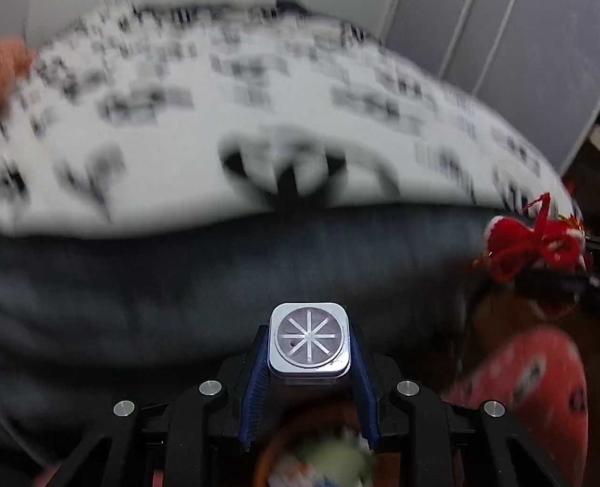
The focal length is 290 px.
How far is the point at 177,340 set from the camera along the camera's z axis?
130 millimetres

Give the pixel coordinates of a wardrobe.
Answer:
(522, 42)

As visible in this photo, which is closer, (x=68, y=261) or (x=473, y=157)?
(x=68, y=261)

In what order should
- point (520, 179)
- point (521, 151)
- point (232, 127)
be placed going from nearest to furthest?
point (232, 127)
point (520, 179)
point (521, 151)

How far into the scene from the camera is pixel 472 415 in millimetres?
62

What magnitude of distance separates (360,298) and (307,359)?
0.286ft

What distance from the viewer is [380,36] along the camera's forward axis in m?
2.129

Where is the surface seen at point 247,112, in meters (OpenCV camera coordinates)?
(-0.048, -0.121, 0.246)

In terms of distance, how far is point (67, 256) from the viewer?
0.381 ft

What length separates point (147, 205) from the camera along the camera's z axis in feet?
0.478

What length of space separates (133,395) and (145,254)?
0.087 metres

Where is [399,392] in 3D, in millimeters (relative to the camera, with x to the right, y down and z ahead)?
(28, 41, 70)

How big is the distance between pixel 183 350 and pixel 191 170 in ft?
0.352

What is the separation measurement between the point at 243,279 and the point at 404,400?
3.94 inches

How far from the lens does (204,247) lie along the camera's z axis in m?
0.143

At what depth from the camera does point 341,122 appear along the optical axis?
259mm

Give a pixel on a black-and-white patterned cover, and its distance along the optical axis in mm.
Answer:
[238,113], 241 mm

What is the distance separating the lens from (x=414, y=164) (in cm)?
22.6

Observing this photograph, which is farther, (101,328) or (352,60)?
(352,60)
